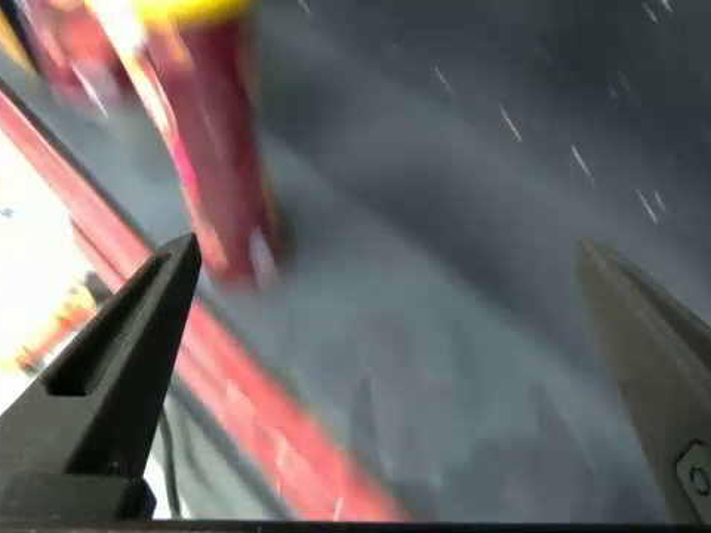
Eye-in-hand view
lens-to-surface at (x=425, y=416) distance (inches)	12.3
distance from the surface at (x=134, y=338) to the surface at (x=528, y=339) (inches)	12.3
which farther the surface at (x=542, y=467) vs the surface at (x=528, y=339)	surface at (x=528, y=339)
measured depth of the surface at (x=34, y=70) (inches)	18.7
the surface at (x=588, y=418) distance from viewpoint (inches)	12.5
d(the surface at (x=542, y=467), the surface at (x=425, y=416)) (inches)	3.0
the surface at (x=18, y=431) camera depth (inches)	2.7
